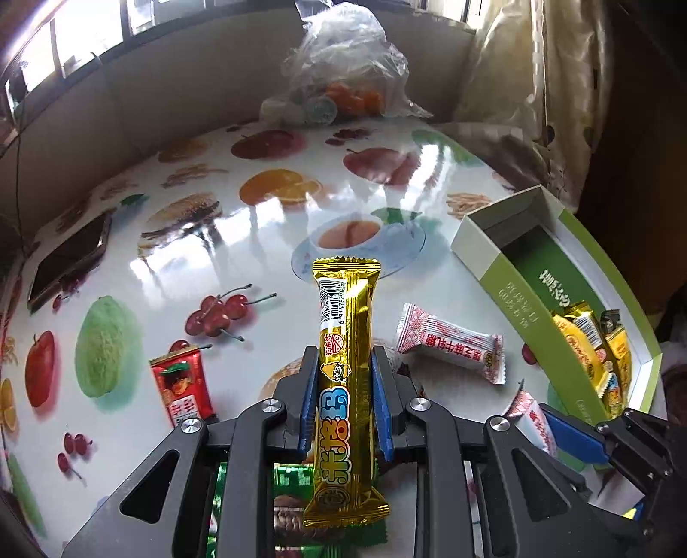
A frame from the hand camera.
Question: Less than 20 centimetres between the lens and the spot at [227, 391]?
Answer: Yes

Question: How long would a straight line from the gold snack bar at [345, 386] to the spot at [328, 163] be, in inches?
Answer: Approx. 9.4 inches

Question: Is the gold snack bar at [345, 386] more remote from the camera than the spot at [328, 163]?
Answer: No

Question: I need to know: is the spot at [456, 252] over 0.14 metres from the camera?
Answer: Yes

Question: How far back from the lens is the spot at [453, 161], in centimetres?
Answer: Approx. 28.2 centimetres

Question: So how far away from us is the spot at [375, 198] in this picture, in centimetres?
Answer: Approx. 23.2 centimetres

